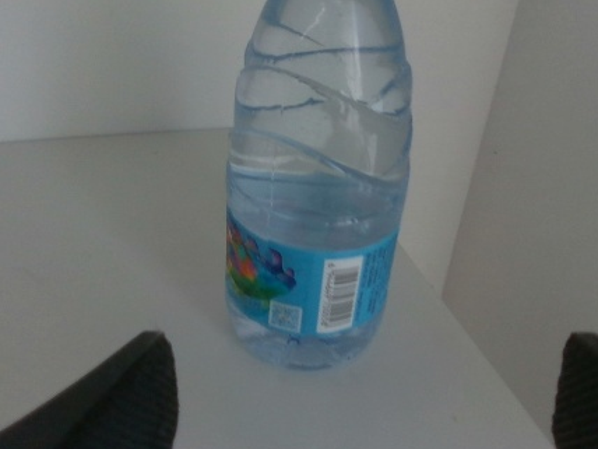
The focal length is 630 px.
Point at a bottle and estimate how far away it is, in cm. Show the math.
Pixel: (317, 165)
Opposite edges: (229, 154), (408, 165)
Apparent size = √((408 − 229)² + (165 − 154)²) = 179 px
Actual size ≈ 6.1 cm
Depth = focal length × actual size ÷ apparent size = 630 × 6.1 ÷ 179 = 21.5 cm
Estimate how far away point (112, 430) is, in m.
0.089
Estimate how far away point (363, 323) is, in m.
0.235
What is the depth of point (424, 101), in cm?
43.7
